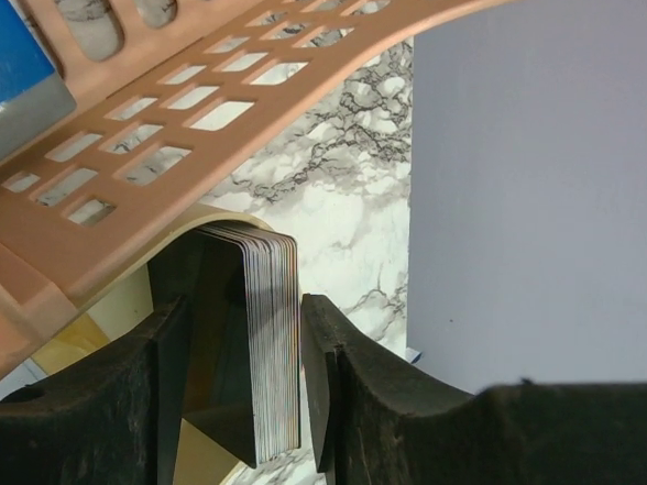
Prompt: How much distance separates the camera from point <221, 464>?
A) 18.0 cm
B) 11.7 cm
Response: A)

